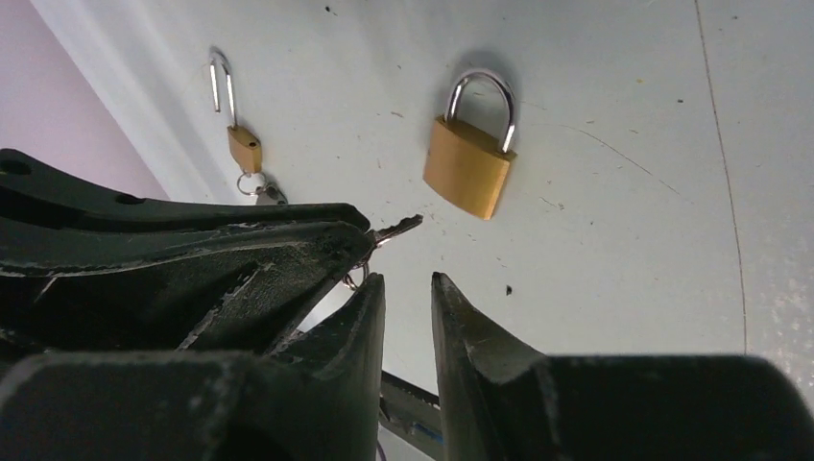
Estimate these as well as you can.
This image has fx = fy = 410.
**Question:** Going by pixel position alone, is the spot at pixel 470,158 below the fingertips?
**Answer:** no

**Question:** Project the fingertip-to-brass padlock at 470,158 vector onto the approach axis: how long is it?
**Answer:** 4.1 cm

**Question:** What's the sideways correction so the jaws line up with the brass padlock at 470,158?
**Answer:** right: 2.4 cm

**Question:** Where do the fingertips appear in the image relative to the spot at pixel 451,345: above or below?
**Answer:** above

